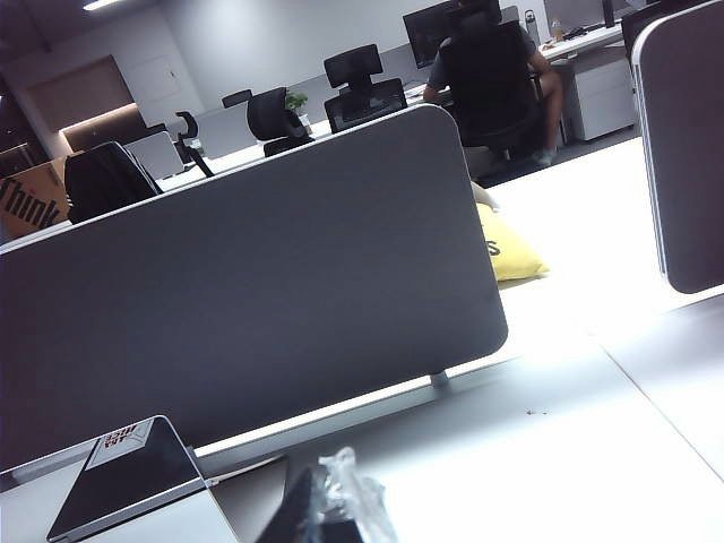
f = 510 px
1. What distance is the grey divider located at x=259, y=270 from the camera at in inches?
24.0 inches
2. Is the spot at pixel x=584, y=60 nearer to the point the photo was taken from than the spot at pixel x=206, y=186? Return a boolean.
False
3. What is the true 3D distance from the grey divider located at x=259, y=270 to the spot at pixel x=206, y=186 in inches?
4.5 inches
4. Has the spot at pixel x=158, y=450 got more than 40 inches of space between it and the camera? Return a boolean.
False
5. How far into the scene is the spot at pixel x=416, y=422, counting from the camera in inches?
25.2 inches
